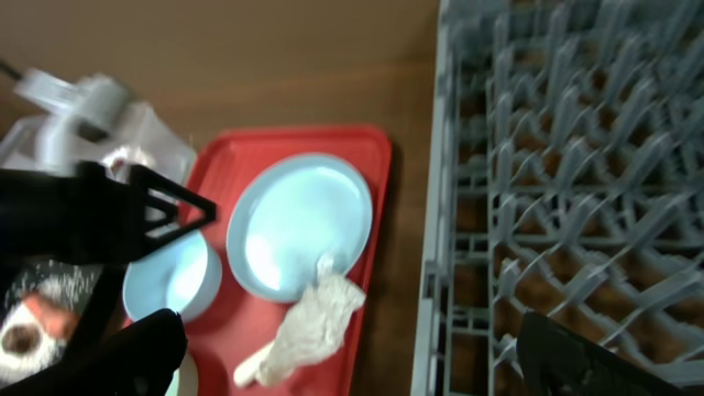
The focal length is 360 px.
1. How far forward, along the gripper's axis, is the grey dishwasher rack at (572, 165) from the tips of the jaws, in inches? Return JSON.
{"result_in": 8.4}
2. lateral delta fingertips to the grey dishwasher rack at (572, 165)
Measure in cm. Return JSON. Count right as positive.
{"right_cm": 18.8}
